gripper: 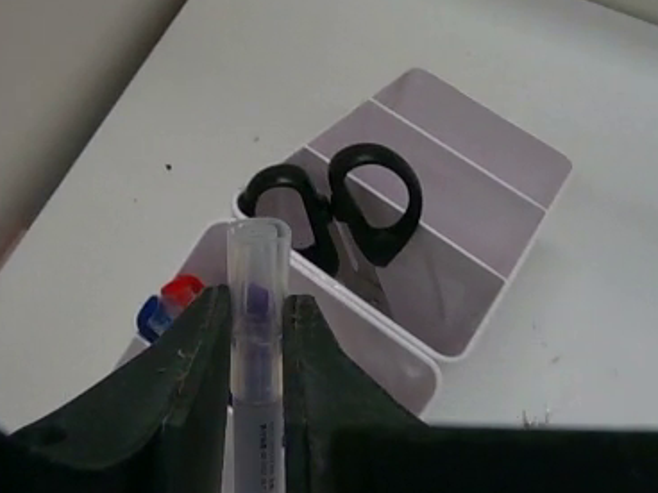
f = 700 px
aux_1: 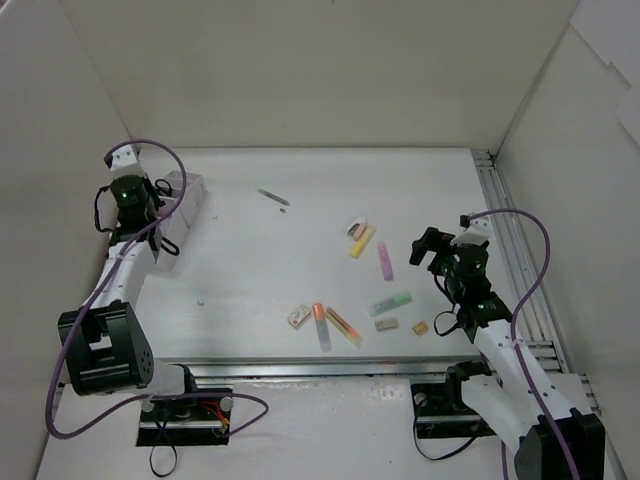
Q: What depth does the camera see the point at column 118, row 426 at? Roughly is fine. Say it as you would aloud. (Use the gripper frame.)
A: Eight centimetres.
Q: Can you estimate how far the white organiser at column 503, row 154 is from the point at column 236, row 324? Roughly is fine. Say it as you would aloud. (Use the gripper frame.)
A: Twenty-four centimetres.
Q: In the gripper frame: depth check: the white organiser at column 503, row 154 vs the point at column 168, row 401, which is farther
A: The white organiser at column 503, row 154.
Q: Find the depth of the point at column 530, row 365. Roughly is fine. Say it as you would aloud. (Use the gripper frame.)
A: Thirty-seven centimetres.
